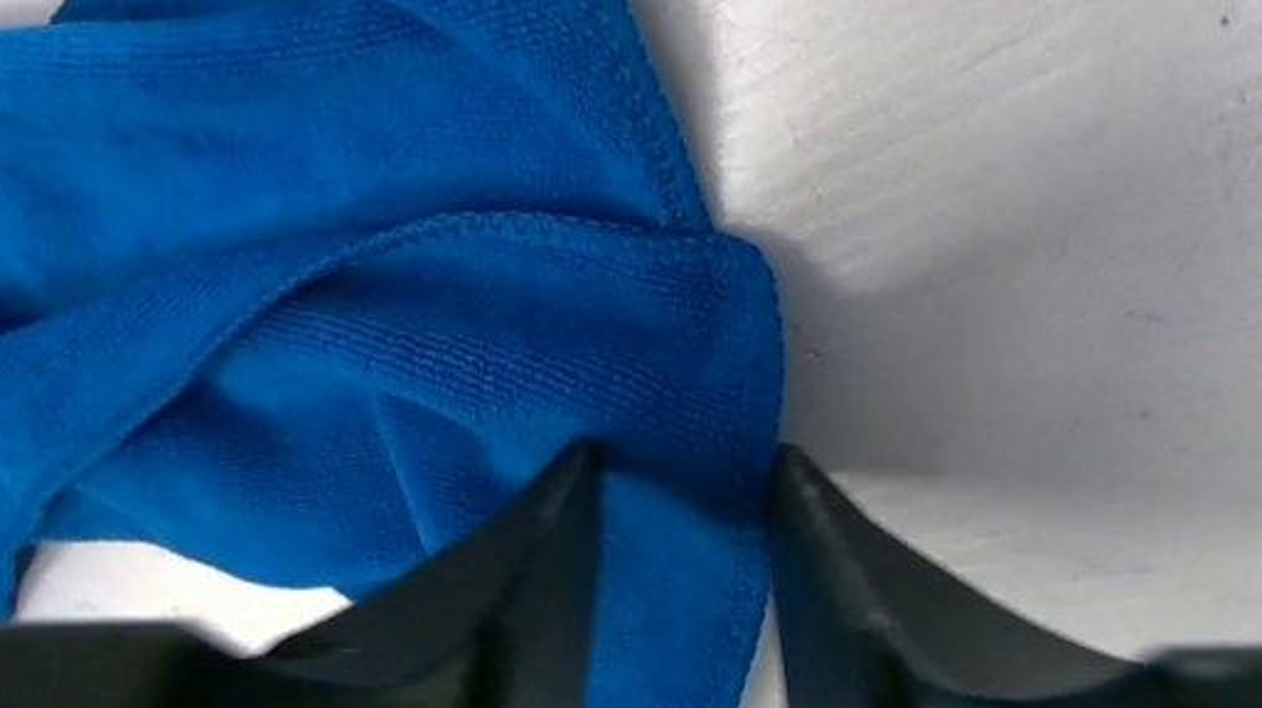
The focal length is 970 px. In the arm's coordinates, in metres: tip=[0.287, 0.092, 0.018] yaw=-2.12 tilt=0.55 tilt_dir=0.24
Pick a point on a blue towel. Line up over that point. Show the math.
Blue towel: pixel (281, 247)
Spot straight below the gripper: (682, 466)
Error right in the image ≈ -0.073 m
Error up in the image ≈ 0.025 m
Image right, in the arm's axes = (cos(yaw), sin(yaw)) = (cos(-2.12), sin(-2.12)) = (-0.522, -0.853)
Image up, in the arm's axes = (-sin(yaw), cos(yaw)) = (0.853, -0.522)
Move = error right × image right + error up × image up = -0.073 × (-0.522, -0.853) + 0.025 × (0.853, -0.522) = (0.059, 0.049) m
New position = tip + move = (0.287, 0.092) + (0.059, 0.049) = (0.346, 0.141) m
Distance to move = √(0.059² + 0.049²) = 0.077 m
Lined up before the move (within 0.02 m)? 0.077 ≥ 0.02, so no
